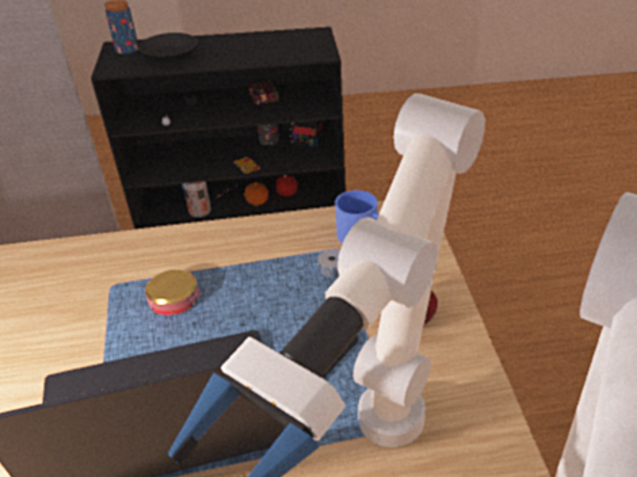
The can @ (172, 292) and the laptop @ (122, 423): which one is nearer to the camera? the laptop
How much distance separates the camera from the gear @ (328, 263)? 120.9 cm
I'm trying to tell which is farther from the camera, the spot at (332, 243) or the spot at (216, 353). the spot at (332, 243)
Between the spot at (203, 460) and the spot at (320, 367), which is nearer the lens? the spot at (320, 367)
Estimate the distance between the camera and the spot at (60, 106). 245.1 cm
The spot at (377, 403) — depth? 91.5 cm
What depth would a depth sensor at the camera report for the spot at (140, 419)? 82.3 cm
